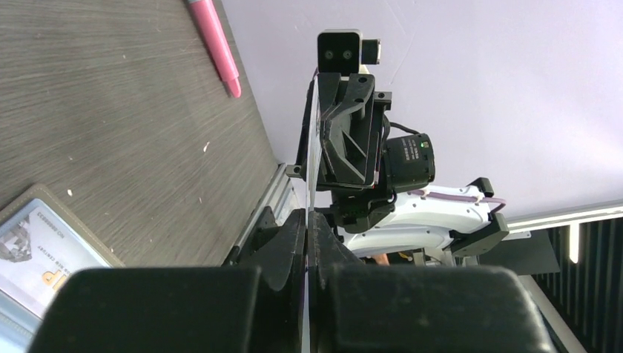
Which is further off, the surface at (226, 119) or the surface at (403, 315)? the surface at (226, 119)
Say which is more distant from the camera: the surface at (500, 262) or the pink marker at (215, 43). the surface at (500, 262)
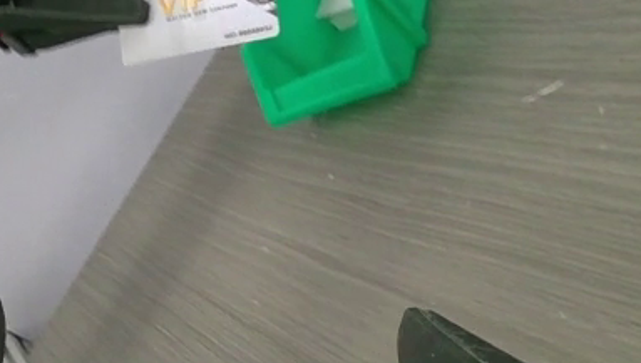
Which is further off, the surface at (9, 352) or the surface at (571, 301)? the surface at (9, 352)
Say which is more distant from the camera: the surface at (91, 362) or the surface at (583, 184). the surface at (91, 362)
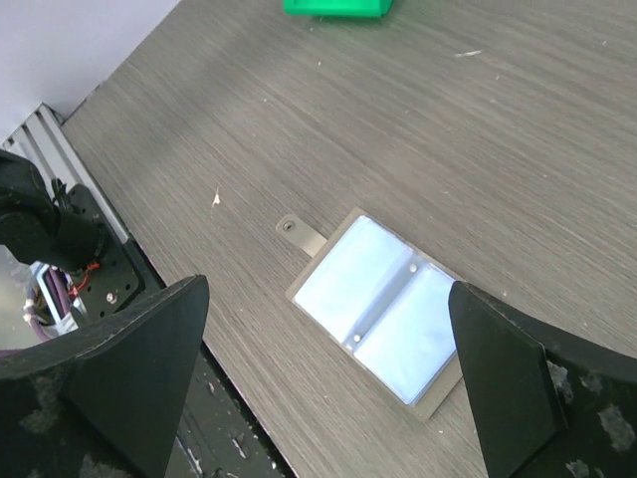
Which is further off, the flat grey bifold card holder at (377, 304) or the surface at (167, 41)? the surface at (167, 41)
Say which is more distant from the camera: the surface at (327, 33) or the grey wood-grain desk at (526, 149). the surface at (327, 33)
